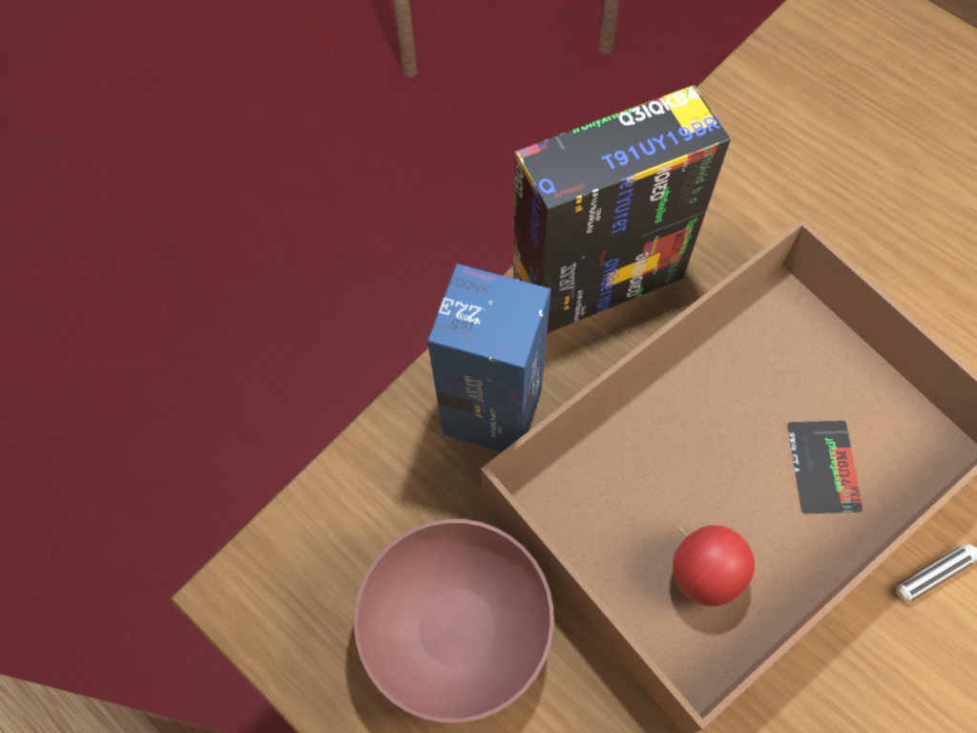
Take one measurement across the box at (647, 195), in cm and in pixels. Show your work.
Real size ≈ 19.1 cm
Edges: (513, 249), (720, 166)
Apparent size = sqrt((720 - 513)^2 + (249 - 166)^2) = 223 px
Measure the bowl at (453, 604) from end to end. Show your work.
Real size ≈ 15.7 cm
Edges: (453, 519), (453, 722)
Apparent size = 722 - 519 = 203 px
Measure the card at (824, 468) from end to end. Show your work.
Real size ≈ 8.4 cm
Edges: (817, 421), (832, 513)
Apparent size = sqrt((832 - 817)^2 + (513 - 421)^2) = 93 px
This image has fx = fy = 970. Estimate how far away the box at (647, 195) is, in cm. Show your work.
Depth = focal length * real size / apparent size = 970 * 19.1 / 223 = 83.1 cm
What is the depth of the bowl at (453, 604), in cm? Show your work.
Depth = focal length * real size / apparent size = 970 * 15.7 / 203 = 75.0 cm
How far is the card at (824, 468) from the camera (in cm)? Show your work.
Depth = focal length * real size / apparent size = 970 * 8.4 / 93 = 87.6 cm
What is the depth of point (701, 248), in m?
0.971
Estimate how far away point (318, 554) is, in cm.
85.0
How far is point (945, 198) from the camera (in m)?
0.990
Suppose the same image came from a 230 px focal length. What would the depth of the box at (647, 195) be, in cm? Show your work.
Depth = focal length * real size / apparent size = 230 * 19.1 / 223 = 19.7 cm
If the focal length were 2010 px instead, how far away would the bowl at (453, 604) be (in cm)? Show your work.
Depth = focal length * real size / apparent size = 2010 * 15.7 / 203 = 155.5 cm
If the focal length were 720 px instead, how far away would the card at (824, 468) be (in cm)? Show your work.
Depth = focal length * real size / apparent size = 720 * 8.4 / 93 = 65.0 cm
